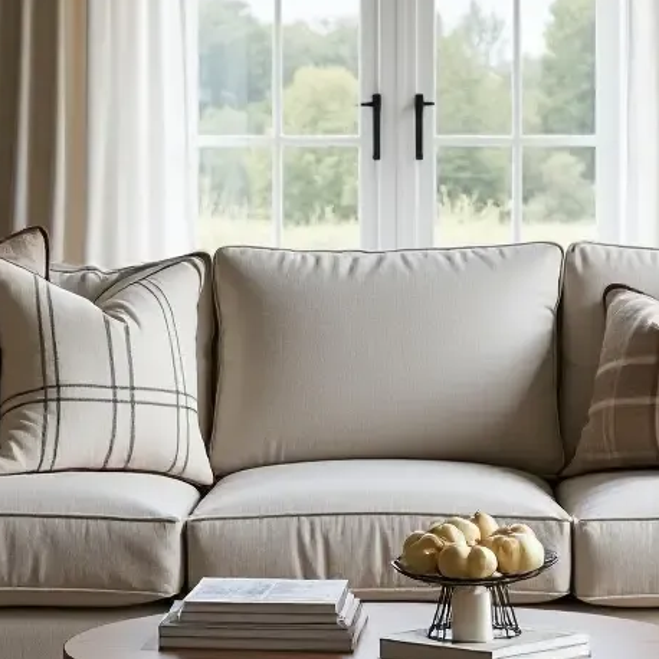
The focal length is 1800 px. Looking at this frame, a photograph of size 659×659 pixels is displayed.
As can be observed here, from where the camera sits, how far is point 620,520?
321cm

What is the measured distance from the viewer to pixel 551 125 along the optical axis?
450 centimetres

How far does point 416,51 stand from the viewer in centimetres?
448

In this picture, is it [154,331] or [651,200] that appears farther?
[651,200]

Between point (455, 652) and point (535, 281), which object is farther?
point (535, 281)

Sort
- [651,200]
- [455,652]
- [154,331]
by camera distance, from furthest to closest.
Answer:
[651,200]
[154,331]
[455,652]

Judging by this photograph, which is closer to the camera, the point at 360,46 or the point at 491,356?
the point at 491,356

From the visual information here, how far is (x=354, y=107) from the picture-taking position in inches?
177

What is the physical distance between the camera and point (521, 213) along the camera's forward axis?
4.51 metres

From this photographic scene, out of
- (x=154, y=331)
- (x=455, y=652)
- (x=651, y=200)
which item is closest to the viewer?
(x=455, y=652)

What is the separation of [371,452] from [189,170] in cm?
101

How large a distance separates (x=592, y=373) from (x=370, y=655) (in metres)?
1.39

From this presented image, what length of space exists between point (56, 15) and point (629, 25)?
1378 millimetres

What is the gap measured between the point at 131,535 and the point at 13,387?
492 mm

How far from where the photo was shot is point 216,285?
12.9ft

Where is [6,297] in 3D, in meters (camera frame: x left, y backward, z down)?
(0.64, -3.58, -0.06)

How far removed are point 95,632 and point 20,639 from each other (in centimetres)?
51

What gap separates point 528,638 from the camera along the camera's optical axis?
2561 millimetres

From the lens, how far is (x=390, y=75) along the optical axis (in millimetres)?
4487

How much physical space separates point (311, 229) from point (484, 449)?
985 millimetres

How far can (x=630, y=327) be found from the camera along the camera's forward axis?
3632 millimetres

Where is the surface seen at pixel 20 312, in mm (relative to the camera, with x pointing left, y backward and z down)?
(605, -3564, -33)

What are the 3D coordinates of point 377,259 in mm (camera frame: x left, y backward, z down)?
(-105, -3935, -152)
